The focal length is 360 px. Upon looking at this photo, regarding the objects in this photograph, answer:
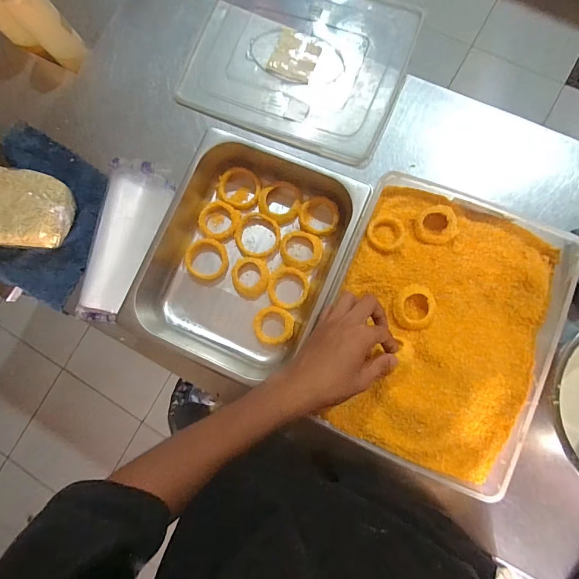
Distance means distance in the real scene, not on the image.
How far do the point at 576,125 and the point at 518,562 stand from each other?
5.207 ft

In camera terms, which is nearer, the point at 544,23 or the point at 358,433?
the point at 358,433

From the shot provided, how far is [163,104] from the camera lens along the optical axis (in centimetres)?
60.7

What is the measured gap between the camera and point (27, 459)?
4.976 ft

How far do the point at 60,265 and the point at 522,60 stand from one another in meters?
1.86

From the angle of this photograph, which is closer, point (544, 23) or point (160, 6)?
point (160, 6)

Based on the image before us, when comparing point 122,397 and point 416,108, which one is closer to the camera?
point 416,108

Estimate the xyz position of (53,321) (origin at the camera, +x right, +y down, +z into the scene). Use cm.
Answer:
(-99.6, 12.8, 153.3)

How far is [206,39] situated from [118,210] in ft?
1.11

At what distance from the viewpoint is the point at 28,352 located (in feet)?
5.03

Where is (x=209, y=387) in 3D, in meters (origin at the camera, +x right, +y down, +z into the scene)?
(-0.121, 0.146, 0.559)

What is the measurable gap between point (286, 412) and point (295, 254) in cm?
26.4

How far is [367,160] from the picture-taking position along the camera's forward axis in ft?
1.85

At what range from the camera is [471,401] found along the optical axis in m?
0.47

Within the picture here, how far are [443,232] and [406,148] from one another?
16.0 centimetres

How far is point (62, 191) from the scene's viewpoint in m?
0.56

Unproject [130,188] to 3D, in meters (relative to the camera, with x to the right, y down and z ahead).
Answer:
(-0.256, -0.165, 0.572)

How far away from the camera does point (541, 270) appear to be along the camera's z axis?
0.50 meters

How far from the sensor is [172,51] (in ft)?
1.99

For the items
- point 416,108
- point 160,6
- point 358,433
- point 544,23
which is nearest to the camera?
point 358,433

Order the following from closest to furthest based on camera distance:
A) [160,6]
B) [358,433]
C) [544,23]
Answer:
[358,433]
[160,6]
[544,23]

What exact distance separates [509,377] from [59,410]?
5.524 feet

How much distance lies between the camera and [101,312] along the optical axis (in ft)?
1.89
